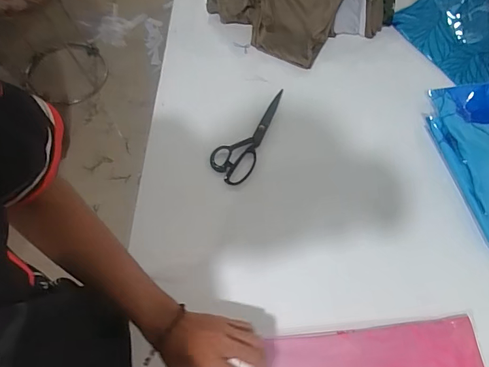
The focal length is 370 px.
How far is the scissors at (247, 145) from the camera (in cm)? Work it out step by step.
Edges: (209, 158), (283, 92)
True size parallel to the image plane ≈ 18.2 cm
Size in the image = √((283 - 209)² + (158 - 92)²) = 99 px
Depth = focal length · true size / size in the image = 370 · 18.2 / 99 = 68.0 cm
